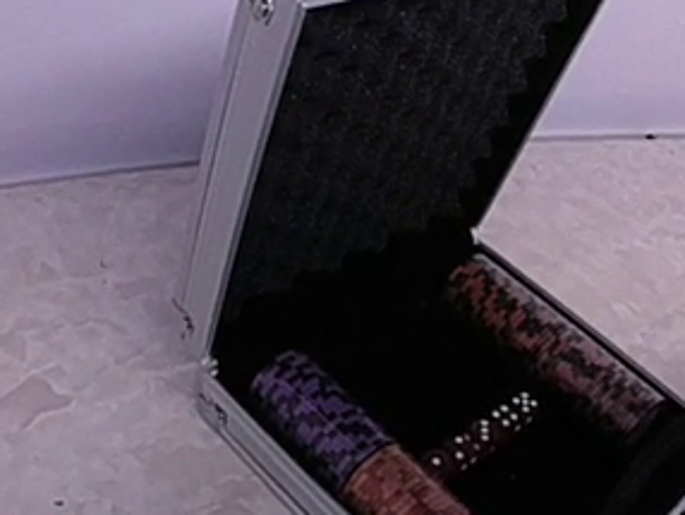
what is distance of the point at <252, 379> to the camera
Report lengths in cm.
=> 40.3
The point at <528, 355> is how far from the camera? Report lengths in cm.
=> 45.2
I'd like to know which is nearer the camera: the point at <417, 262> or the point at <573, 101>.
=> point at <417, 262>
